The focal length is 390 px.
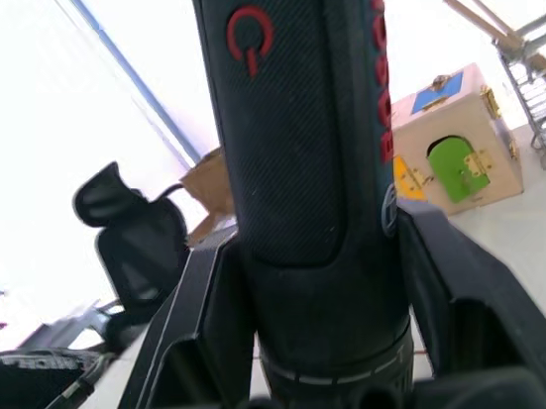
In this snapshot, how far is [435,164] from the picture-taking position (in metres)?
0.41

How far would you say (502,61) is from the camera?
1.299ft

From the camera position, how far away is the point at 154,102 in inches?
47.80

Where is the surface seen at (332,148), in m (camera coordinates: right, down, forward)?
(0.010, -0.009, 0.066)

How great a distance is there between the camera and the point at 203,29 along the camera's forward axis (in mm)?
67

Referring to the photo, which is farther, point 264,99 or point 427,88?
point 427,88

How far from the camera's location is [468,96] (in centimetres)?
38.0

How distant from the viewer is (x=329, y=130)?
6.5 cm

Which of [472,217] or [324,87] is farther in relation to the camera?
[472,217]

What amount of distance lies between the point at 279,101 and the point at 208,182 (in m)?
0.71

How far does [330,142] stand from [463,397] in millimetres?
41

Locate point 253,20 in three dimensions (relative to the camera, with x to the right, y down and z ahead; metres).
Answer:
(-0.003, -0.029, 0.061)

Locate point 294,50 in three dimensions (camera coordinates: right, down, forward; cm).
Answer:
(0.4, -2.4, 6.1)

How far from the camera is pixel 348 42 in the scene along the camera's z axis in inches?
2.43

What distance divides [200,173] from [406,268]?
0.71 meters

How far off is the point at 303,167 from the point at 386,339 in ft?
0.14

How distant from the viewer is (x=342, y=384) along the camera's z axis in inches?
3.14

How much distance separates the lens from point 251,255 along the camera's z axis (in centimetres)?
7.8
